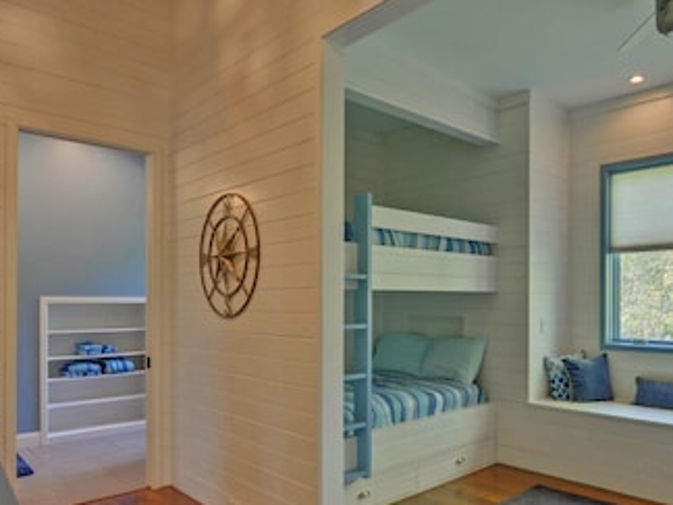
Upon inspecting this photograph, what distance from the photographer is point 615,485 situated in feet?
11.9

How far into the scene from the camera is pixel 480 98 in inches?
183

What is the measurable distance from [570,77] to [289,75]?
2316 millimetres

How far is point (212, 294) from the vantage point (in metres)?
3.95

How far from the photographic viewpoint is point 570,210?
4771mm

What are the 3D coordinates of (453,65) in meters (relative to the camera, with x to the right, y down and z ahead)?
(0.93, -1.43, 4.19)

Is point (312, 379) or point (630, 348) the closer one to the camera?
point (312, 379)

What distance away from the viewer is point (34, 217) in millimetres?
6089

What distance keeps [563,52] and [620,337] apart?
7.90 ft

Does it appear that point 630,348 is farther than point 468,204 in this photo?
No

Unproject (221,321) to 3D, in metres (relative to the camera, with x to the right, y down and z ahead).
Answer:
(-0.71, 0.46, 3.86)

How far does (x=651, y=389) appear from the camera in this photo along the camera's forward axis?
3.92 metres

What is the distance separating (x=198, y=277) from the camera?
415 centimetres

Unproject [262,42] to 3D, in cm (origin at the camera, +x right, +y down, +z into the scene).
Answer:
(-39, -125, 353)

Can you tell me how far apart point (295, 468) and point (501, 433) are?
217 cm

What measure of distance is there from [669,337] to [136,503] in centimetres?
416

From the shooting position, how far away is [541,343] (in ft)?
14.6

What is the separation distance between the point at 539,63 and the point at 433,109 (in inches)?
34.4

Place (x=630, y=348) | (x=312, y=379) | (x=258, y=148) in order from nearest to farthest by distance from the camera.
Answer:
1. (x=312, y=379)
2. (x=258, y=148)
3. (x=630, y=348)

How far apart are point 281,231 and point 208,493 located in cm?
192

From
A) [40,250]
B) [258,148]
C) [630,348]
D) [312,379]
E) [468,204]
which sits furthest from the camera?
[40,250]

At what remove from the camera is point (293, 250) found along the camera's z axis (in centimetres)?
317

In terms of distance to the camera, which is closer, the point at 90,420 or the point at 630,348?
the point at 630,348
